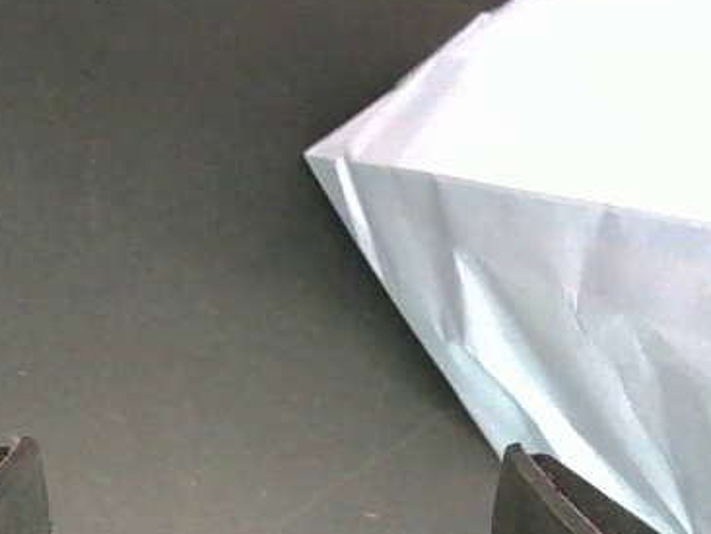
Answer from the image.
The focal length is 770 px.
Prompt: Of the spot at x=6, y=280 and the spot at x=708, y=465, which sits deeper in the scene?
Response: the spot at x=6, y=280

Prompt: does the spot at x=8, y=127 exceed 5 inches in distance from the camera
Yes or no?
Response: yes

Prompt: Estimate the real-world distance between the spot at x=201, y=191 and the spot at x=708, y=465. Use inches.
Response: about 8.7 inches

